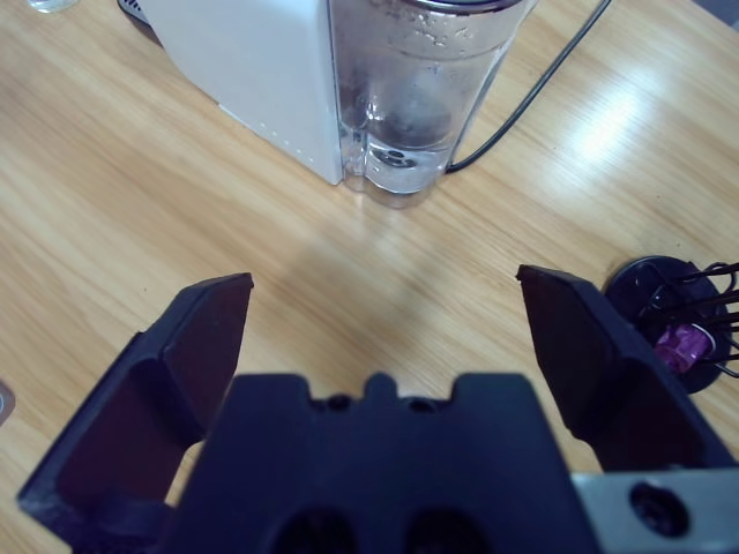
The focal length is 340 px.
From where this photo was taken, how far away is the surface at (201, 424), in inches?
3.3in.
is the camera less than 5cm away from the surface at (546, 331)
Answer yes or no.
No.
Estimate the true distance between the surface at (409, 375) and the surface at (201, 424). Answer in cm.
18.8cm.
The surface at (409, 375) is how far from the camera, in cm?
25.7cm.
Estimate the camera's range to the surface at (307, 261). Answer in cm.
27.0cm.
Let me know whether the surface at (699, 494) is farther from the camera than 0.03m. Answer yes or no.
Yes.
